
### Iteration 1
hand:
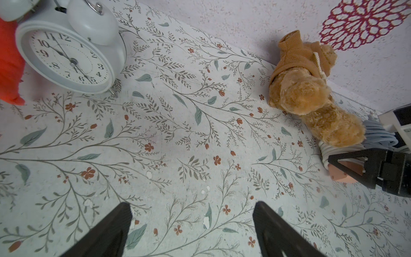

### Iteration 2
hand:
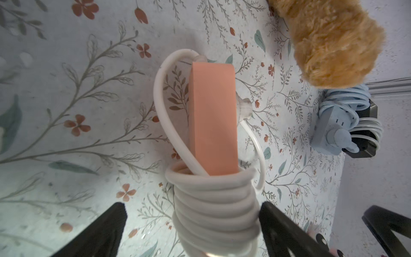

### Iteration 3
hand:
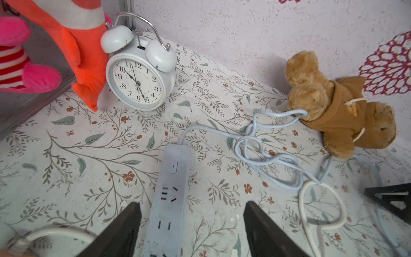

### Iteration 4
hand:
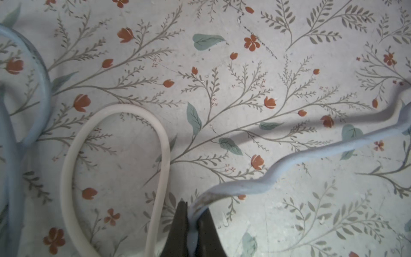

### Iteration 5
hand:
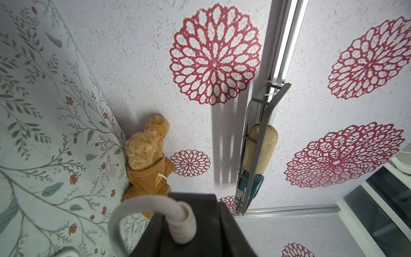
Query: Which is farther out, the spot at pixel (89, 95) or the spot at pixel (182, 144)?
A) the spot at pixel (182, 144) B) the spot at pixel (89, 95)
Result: A
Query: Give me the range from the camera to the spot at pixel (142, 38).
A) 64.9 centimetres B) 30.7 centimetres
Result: B
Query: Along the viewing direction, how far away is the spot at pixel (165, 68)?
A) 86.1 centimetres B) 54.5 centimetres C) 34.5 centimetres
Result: C
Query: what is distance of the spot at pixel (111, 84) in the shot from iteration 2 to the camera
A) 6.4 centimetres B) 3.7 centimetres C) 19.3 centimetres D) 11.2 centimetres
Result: D
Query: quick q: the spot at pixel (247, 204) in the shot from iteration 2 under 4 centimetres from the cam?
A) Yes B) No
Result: B
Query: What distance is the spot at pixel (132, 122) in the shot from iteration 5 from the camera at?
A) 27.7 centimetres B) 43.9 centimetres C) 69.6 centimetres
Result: B
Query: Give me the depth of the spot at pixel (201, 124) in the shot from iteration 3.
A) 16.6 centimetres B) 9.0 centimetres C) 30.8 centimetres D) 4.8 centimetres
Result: C
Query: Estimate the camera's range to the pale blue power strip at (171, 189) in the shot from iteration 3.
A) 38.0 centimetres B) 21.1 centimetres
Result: B
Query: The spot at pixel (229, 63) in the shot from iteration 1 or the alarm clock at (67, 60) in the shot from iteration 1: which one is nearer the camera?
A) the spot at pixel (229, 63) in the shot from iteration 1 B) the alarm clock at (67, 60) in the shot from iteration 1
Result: B
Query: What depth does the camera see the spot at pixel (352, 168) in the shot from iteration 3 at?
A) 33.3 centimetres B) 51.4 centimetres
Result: A
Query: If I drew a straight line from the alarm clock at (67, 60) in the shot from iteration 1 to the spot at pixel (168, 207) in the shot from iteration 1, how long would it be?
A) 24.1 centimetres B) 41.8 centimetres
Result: A
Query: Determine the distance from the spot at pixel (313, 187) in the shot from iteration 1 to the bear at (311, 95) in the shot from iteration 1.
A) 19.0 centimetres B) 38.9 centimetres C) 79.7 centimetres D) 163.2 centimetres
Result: A
